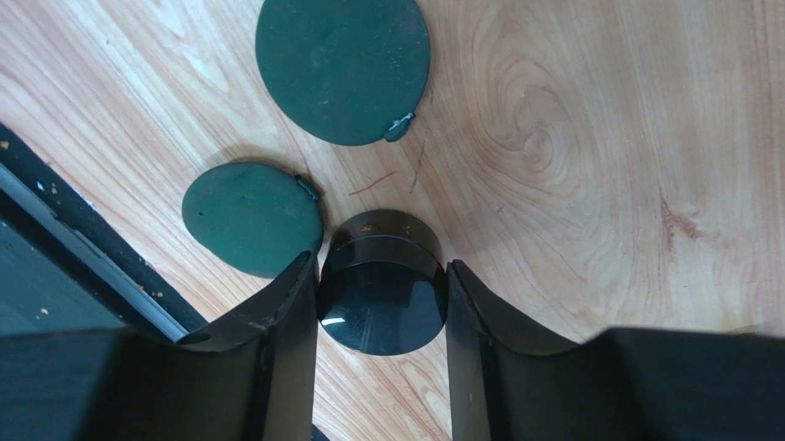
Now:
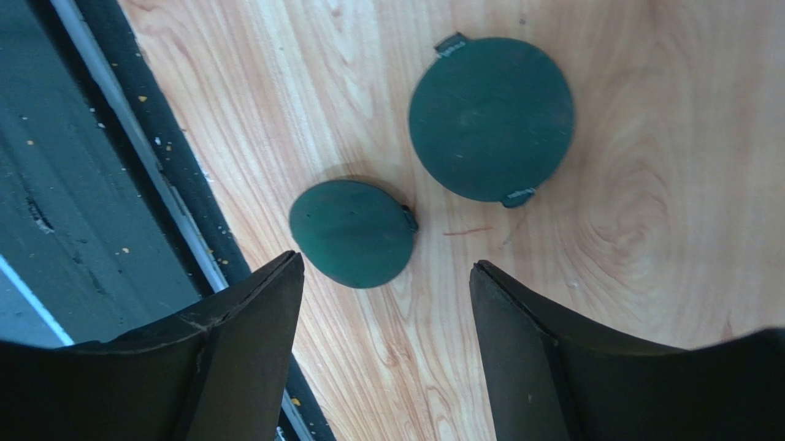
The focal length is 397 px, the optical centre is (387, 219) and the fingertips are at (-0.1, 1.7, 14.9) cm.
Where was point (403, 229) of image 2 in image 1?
[303, 200]
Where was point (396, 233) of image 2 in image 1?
[296, 205]
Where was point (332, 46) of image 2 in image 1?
[157, 23]
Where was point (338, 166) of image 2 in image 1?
[217, 153]
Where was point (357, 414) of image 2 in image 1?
[343, 412]
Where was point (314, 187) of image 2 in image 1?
[194, 182]
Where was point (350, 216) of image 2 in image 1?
[242, 201]
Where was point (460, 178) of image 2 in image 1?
[335, 126]
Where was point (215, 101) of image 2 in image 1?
[67, 122]
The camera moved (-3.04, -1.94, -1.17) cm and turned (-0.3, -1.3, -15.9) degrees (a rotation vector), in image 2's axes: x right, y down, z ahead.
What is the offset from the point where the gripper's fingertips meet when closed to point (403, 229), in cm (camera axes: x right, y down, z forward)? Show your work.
In image 1: (303, 200)
Lens distortion: small
With the camera's turn undone = (303, 200) rotated by (0.3, 1.3, 15.9) degrees = (321, 177)
Shift in x = 321 - 403 = -82 px
Pixels from centre = 321 - 387 = -66 px
Depth = (focal length * move right - pixels from centre * move ahead) / shift = (397 * (-3.04) - (-66) * (-1.17)) / (-82) = (-1206.88 - 77.22) / (-82) = -1284.1 / (-82) = 15.7 cm
Right of the camera = (x - centre x) * depth / focal length = (403 - 387) * 15.7 / 397 = 0.6 cm
Down from the camera = (y - centre y) * depth / focal length = (229 - 219) * 15.7 / 397 = 0.4 cm
Offset = (right, down, depth) - fingertips = (0.6, 0.4, 15.7) - (-0.1, 1.7, 14.9) = (0.7, -1.3, 0.8) cm
Between the fingers? maybe
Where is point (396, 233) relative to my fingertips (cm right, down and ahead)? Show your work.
In image 1: (296, 205)
Lens distortion: small
With the camera's turn undone = (296, 205) rotated by (0.3, 1.3, 15.9) degrees = (313, 180)
Shift in x = 313 - 396 = -83 px
Pixels from centre = 313 - 387 = -74 px
Depth = (focal length * move right - pixels from centre * move ahead) / shift = (397 * (-3.04) - (-74) * (-1.17)) / (-83) = (-1206.88 - 86.58) / (-83) = -1293.46 / (-83) = 15.6 cm
Right of the camera = (x - centre x) * depth / focal length = (396 - 387) * 15.6 / 397 = 0.4 cm
Down from the camera = (y - centre y) * depth / focal length = (233 - 219) * 15.6 / 397 = 0.6 cm
Offset = (right, down, depth) - fingertips = (0.4, 0.6, 15.6) - (-0.1, 1.7, 14.9) = (0.5, -1.1, 0.7) cm
Between the fingers? maybe
